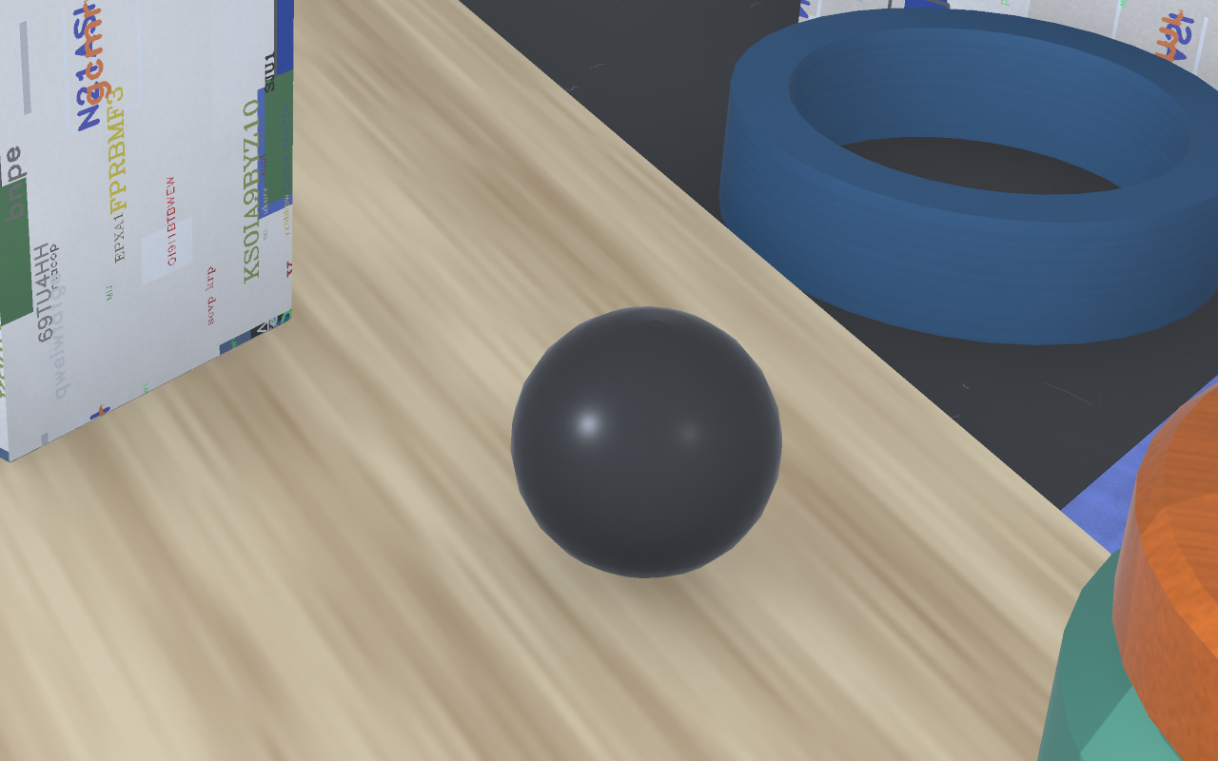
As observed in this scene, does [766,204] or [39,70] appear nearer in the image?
[39,70]

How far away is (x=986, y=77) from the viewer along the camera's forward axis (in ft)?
1.614

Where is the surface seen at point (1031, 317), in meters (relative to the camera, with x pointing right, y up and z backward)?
(0.074, 0.011, -0.422)

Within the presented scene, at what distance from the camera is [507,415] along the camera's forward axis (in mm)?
372

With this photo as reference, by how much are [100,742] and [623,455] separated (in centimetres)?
7.5

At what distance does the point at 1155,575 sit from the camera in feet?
0.650

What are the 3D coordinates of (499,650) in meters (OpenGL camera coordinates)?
(-0.015, -0.036, -0.320)

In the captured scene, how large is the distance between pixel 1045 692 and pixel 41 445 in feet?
0.484

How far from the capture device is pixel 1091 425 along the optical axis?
40.2cm

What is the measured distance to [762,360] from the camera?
0.392 m

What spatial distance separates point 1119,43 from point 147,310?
0.220 meters

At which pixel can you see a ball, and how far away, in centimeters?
(646,442), 31.3 centimeters

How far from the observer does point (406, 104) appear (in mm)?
469

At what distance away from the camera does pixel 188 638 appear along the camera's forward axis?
1.040ft

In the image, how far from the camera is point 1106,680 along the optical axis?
0.210 metres

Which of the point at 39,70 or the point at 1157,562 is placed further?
the point at 39,70

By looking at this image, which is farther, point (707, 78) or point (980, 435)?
point (707, 78)
